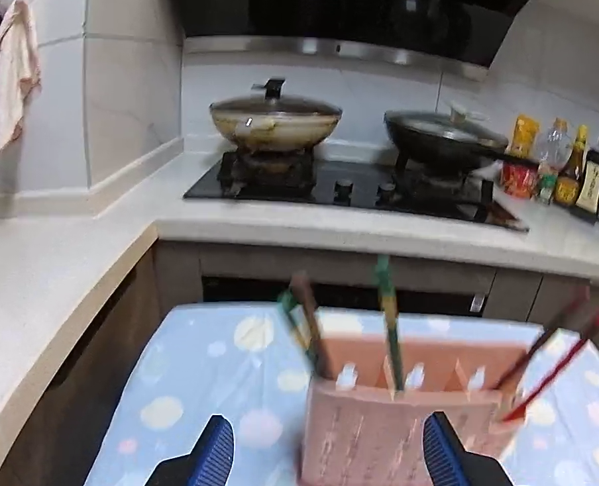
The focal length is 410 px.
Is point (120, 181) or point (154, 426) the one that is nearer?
point (154, 426)

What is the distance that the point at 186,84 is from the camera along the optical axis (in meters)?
1.19

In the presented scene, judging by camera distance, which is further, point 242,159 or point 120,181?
point 242,159

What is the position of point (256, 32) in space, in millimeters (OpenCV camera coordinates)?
(-129, -608, 1053)

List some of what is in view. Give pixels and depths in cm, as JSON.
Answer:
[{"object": "pink perforated utensil holder", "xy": [383, 433], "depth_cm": 26.5}, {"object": "blue dotted cloth", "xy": [261, 466], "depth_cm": 33.6}, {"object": "white counter", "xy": [14, 307], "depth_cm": 44.5}]

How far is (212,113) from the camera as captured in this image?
0.91m

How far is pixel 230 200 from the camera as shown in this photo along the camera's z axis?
826mm

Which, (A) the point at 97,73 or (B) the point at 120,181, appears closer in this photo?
(A) the point at 97,73

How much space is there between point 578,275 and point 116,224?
37.28 inches

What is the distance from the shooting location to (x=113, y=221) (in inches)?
28.03

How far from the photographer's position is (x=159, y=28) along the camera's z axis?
92.8 cm

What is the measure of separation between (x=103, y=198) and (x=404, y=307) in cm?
65.3

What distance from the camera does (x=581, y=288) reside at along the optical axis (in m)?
0.76

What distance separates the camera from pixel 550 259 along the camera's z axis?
2.385 ft

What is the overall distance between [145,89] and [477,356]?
0.95 metres

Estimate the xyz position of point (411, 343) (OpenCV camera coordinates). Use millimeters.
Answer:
(88, 78, 305)

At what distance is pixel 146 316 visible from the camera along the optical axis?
73.2cm

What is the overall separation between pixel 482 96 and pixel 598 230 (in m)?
0.54
